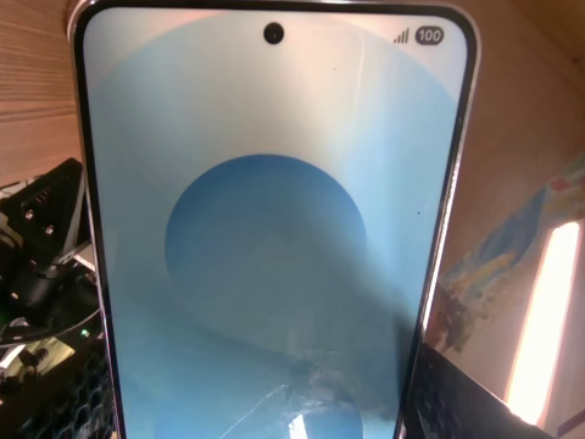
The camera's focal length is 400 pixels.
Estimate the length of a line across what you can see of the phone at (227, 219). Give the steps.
Actual size ≈ 7.0 cm
Edges: (92, 219), (445, 219)
Apparent size = 445 - 92 = 353 px
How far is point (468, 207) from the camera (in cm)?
86.0
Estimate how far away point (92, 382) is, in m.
0.086
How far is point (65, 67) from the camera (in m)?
0.547
